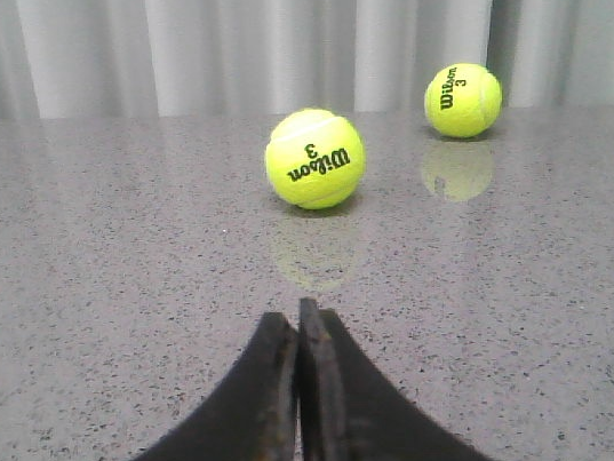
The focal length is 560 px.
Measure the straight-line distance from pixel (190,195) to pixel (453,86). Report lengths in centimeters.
Looks like 25.1 centimeters.

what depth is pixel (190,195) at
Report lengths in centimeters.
Close to 41.8 centimeters.

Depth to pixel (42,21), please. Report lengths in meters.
Depth: 0.595 meters.

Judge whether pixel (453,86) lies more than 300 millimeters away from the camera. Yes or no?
yes

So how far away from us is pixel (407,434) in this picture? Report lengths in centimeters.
That's 7.4 centimeters.

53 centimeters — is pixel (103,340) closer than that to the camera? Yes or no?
yes

